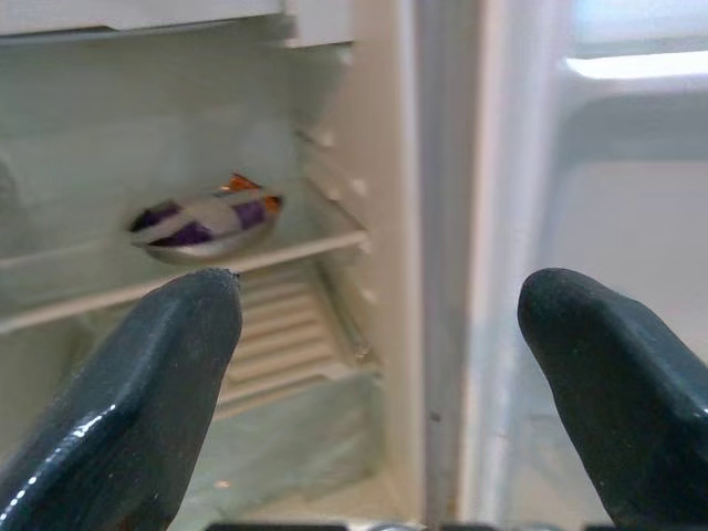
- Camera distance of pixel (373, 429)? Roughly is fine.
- approximately 65 cm
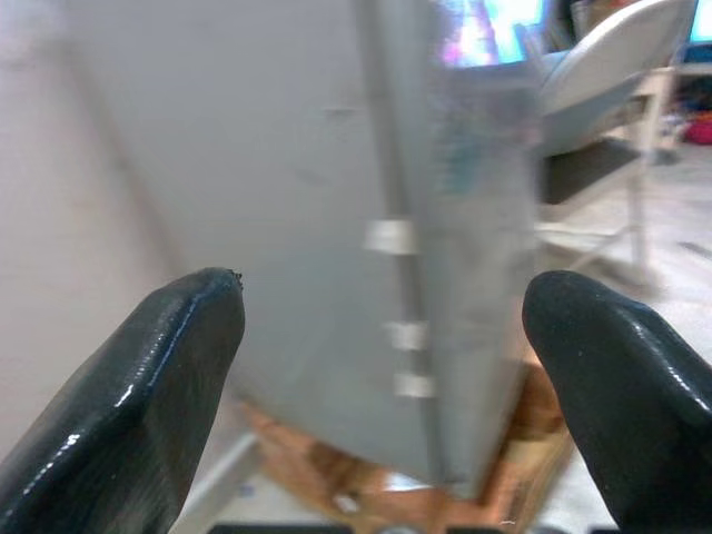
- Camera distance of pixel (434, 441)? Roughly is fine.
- approximately 56 cm
